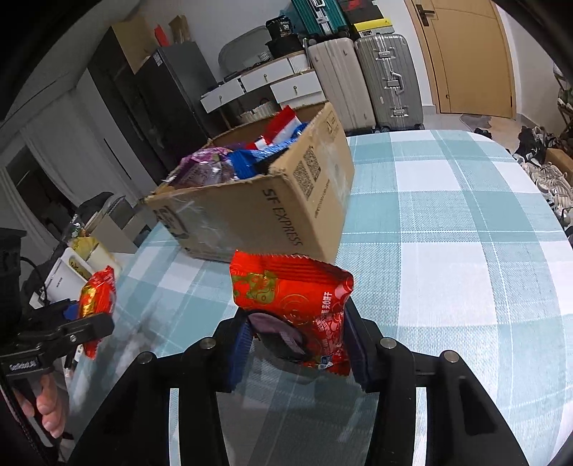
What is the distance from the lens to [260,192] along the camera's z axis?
157mm

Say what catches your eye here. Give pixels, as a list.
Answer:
- white box (68, 272)

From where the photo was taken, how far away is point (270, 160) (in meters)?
0.17

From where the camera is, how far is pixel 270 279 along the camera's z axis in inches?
3.90

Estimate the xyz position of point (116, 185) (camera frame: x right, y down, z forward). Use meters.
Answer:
(-2.886, -0.983, 2.541)

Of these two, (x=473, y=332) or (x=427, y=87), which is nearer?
(x=473, y=332)

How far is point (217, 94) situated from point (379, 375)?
6.949 feet

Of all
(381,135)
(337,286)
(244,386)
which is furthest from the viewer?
(381,135)

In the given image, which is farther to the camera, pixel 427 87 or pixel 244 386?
pixel 427 87

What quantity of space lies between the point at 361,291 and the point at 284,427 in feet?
0.43

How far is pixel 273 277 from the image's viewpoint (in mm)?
99

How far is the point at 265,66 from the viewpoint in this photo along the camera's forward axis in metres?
1.32

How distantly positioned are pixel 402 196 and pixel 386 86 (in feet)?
5.42

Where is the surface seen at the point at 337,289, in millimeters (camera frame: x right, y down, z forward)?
(18, 18, 93)

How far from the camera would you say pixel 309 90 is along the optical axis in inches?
57.38

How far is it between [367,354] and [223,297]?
0.20 m

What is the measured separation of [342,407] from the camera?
12.1cm

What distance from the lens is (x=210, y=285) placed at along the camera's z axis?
258 mm
